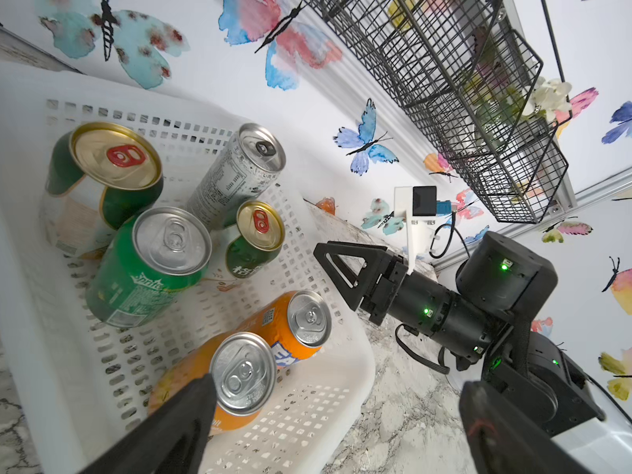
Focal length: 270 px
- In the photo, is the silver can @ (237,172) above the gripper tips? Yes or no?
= yes
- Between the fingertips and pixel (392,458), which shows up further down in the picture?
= pixel (392,458)
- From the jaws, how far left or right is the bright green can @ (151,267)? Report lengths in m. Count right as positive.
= -0.127
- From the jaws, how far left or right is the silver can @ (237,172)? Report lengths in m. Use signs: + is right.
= -0.096
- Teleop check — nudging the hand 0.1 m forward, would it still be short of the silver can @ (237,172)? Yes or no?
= yes
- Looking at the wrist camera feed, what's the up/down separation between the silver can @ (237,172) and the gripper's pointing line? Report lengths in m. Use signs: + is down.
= -0.028
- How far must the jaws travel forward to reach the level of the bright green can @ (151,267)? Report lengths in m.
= 0.093
